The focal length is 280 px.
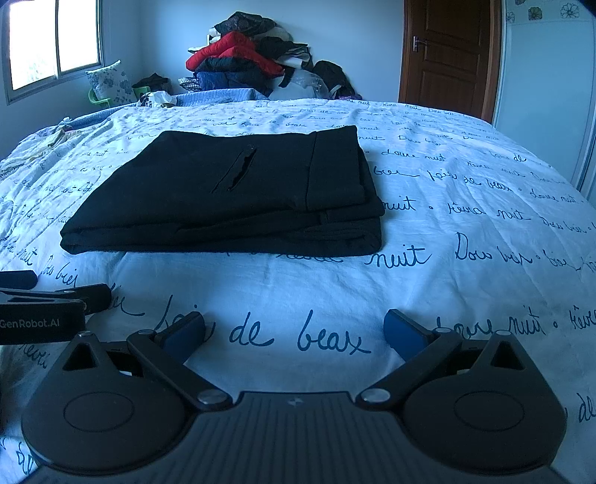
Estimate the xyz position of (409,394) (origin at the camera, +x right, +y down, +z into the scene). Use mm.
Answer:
(27, 35, 60)

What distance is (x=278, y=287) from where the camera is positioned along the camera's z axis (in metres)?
0.157

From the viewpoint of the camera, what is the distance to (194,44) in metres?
2.157

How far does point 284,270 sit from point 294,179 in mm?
87

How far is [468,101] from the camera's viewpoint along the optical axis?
1.835 meters

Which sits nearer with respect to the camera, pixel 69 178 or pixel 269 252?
pixel 269 252

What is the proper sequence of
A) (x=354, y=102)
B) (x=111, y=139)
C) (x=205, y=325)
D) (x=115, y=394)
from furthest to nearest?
(x=354, y=102) → (x=111, y=139) → (x=205, y=325) → (x=115, y=394)

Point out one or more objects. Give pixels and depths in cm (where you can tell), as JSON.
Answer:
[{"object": "floral pillow", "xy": [110, 87], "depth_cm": 191.1}, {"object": "black pants", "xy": [230, 197], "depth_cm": 19.5}, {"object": "brown wooden door", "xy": [447, 52], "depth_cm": 165.3}, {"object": "window", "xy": [56, 41]}]

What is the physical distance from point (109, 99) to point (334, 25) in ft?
7.149

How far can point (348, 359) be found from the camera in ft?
0.403

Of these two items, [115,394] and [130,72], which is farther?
[130,72]

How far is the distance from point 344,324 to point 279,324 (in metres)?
0.033

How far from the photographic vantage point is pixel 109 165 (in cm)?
32.6

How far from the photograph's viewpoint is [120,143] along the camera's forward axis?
1.368 ft

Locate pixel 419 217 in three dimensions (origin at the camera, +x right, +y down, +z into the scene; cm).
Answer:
(9.0, -2.8, 19.7)

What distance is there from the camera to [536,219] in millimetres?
195

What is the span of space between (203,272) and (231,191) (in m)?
0.071

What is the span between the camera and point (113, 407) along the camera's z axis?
4.6cm
